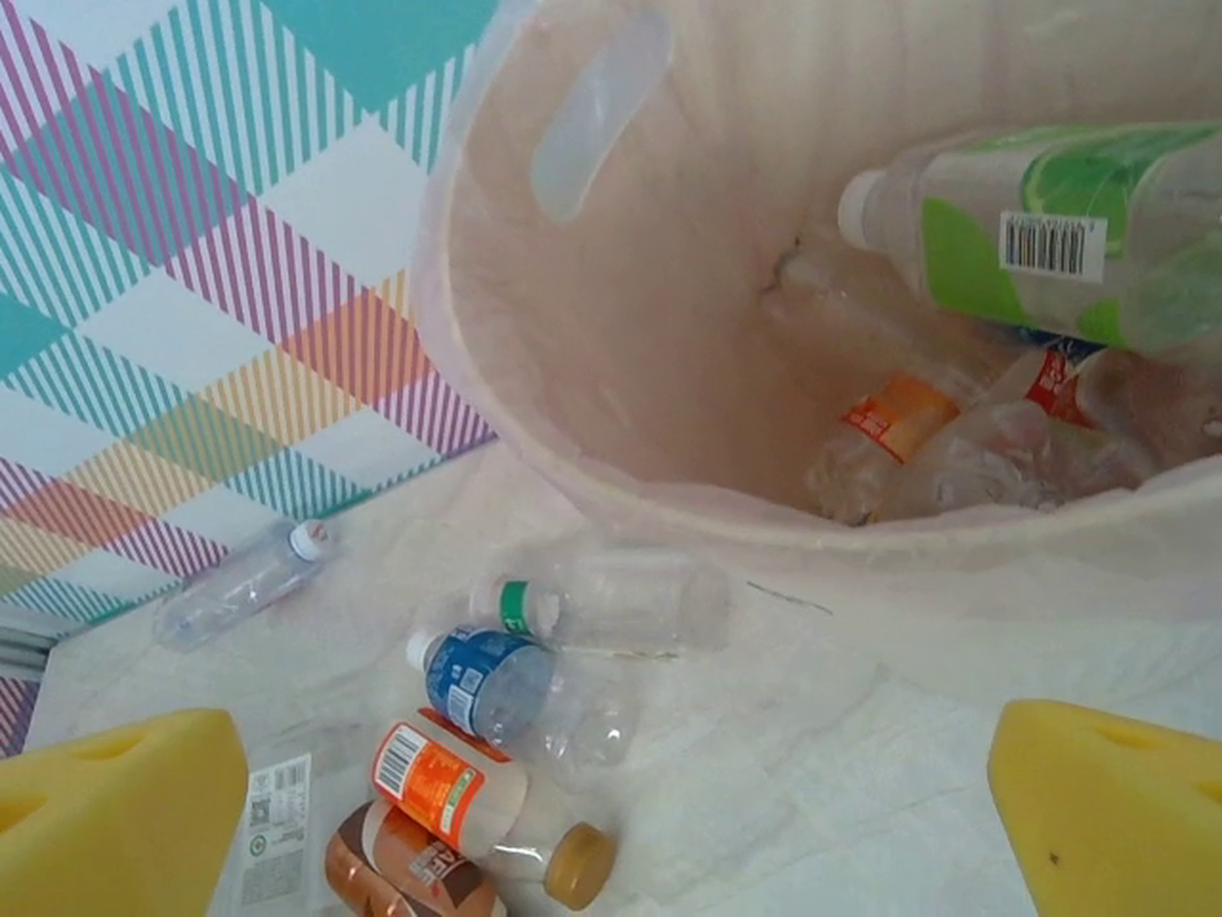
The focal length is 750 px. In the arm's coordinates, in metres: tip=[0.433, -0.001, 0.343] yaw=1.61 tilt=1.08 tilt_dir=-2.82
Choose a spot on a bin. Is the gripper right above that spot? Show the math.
Bin: at (629, 501)
Going straight down, the gripper lands at: (952, 864)
Error right in the picture ≈ -0.008 m
Error up in the picture ≈ 0.047 m
Picture right, in the arm's axes = (cos(yaw), sin(yaw)) = (cos(1.61), sin(1.61)) = (-0.039, 0.999)
Picture up, in the arm's axes = (-sin(yaw), cos(yaw)) = (-0.999, -0.039)
Move = error right × picture right + error up × picture up = -0.008 × (-0.039, 0.999) + 0.047 × (-0.999, -0.039) = (-0.047, -0.010) m
Target = tip + move = (0.433, -0.001) + (-0.047, -0.010) = (0.386, -0.011) m
Distance to move = √((-0.047)² + (-0.010)²) = 0.048 m
Lined up (within 0.02 m)? 0.048 ≥ 0.02, so no
